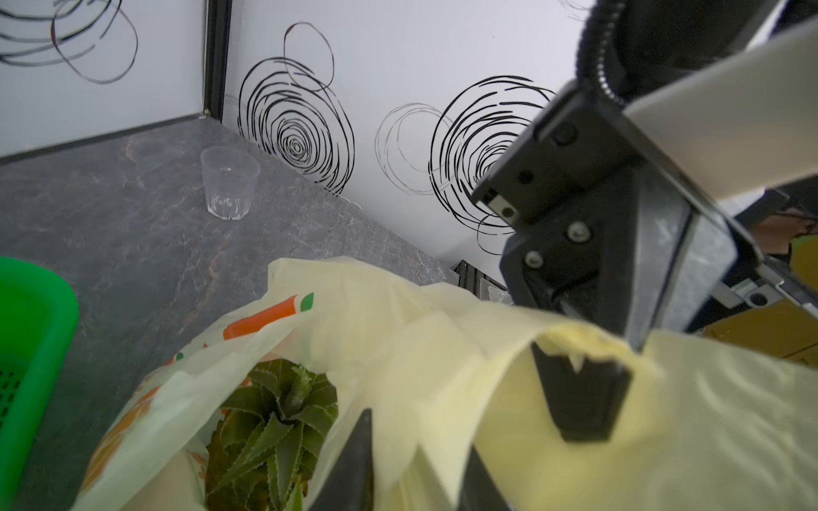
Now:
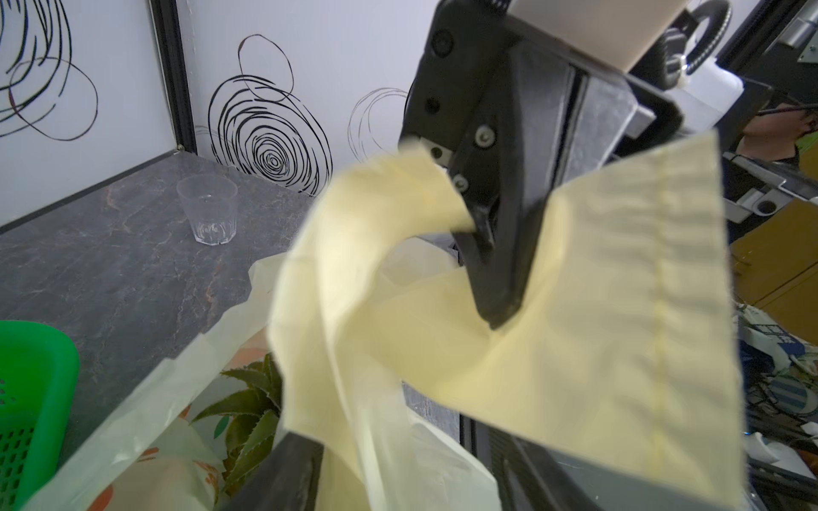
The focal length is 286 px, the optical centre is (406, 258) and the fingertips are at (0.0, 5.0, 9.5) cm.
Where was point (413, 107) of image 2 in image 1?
[505, 173]
